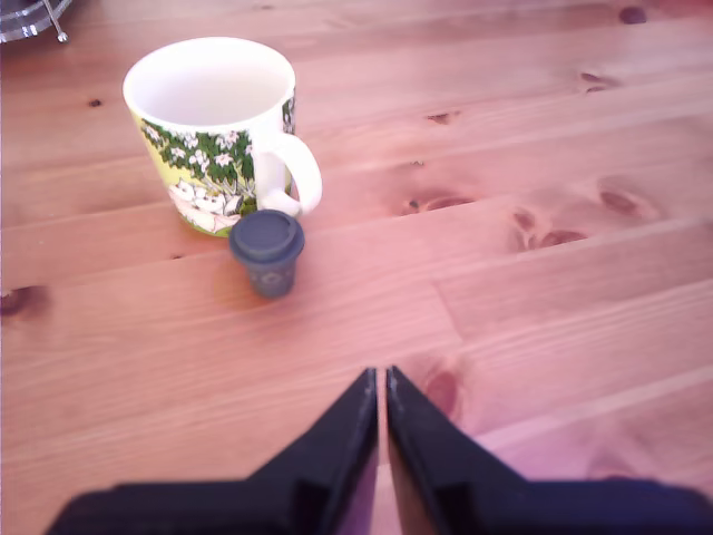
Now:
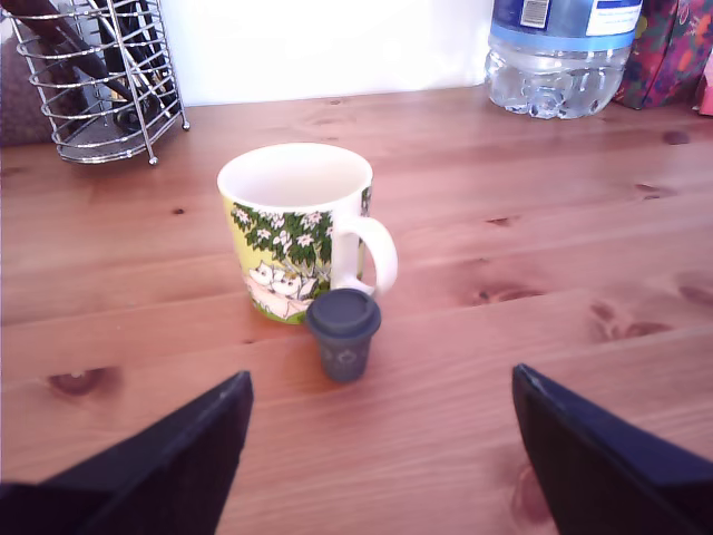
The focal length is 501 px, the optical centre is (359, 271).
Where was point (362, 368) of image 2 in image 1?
[289, 285]
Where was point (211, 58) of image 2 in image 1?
out of view
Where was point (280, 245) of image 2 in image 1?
[197, 164]
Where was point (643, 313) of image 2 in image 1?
[561, 221]
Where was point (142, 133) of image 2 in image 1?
[44, 4]
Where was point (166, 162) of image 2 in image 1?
[78, 38]
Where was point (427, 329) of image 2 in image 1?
[355, 241]
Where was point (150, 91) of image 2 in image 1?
out of view
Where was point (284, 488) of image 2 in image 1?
[214, 401]
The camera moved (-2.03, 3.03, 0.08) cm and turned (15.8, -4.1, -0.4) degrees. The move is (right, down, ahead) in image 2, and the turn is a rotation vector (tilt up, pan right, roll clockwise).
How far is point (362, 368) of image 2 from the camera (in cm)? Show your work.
Same point in image 1: (289, 285)
Lens distortion: small
Without the rotation = (289, 285) rotated by (-15.8, 4.1, 0.4) degrees = (322, 427)
Shift in y = 427 - 368 = 59 px
Pixels from centre = 427 - 271 = 156 px
Depth = (focal length * move down - pixels from centre * move ahead) / shift = (501 * 3.03 - 156 * 0.08) / 59 = (1518.03 - 12.48) / 59 = 1505.55 / 59 = 25.5 cm
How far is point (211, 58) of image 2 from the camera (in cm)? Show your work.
Same point in image 1: out of view, so can't triangulate
Depth by eye ≈ 57.5 cm
